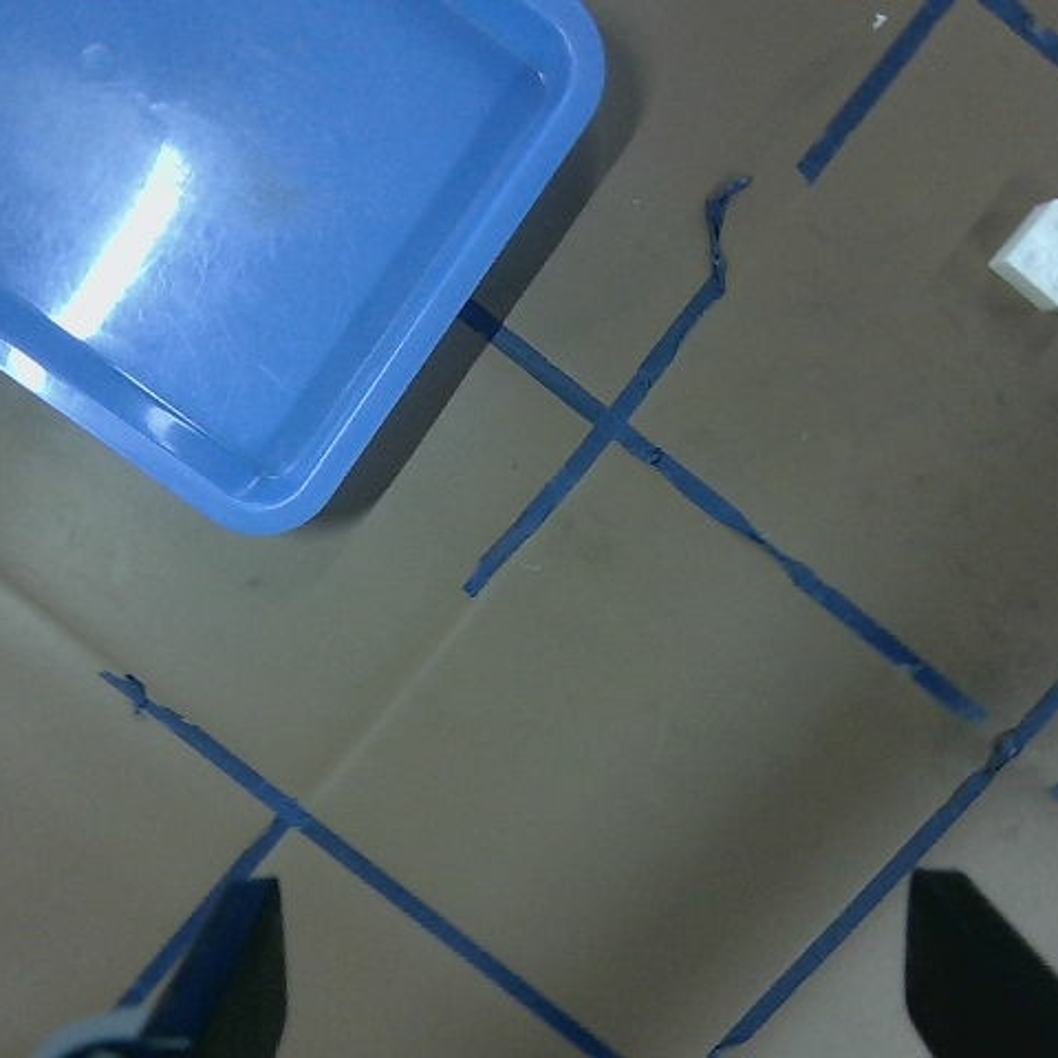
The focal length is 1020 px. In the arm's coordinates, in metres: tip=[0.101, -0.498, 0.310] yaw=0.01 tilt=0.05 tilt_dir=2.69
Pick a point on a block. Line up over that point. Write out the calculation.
Block: at (1050, 258)
Spot straight below the gripper: (571, 604)
Offset right in the image: about 0.201 m
Offset up in the image: about 0.147 m
Image right, in the arm's axes = (cos(yaw), sin(yaw)) = (cos(0.01), sin(0.01)) = (1.000, 0.010)
Image up, in the arm's axes = (-sin(yaw), cos(yaw)) = (-0.010, 1.000)
Move = offset right * image right + offset up * image up = 0.201 * (1.000, 0.010) + 0.147 * (-0.010, 1.000) = (0.200, 0.149) m
Target = tip + move = (0.101, -0.498) + (0.200, 0.149) = (0.301, -0.349) m
Length of the move = sqrt(0.200^2 + 0.149^2) = 0.249 m
Lined up before the move (within 0.02 m)? 0.249 >= 0.02, so no
